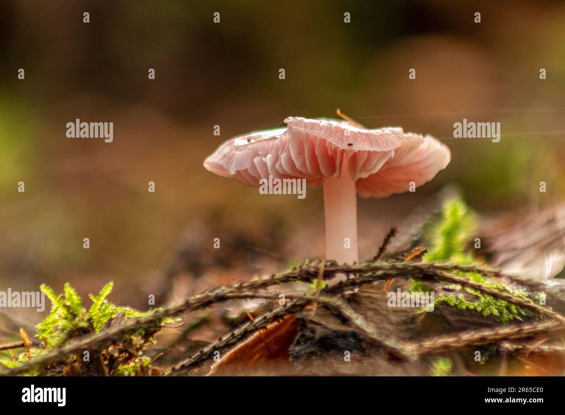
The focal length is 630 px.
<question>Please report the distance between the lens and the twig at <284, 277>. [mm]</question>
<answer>87 millimetres</answer>
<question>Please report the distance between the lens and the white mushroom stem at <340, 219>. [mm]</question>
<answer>113 millimetres</answer>
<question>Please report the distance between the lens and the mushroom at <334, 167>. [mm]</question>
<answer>111 millimetres</answer>
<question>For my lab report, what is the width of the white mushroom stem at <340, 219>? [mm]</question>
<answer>5 millimetres</answer>
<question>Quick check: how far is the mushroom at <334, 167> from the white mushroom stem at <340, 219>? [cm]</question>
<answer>1 centimetre</answer>
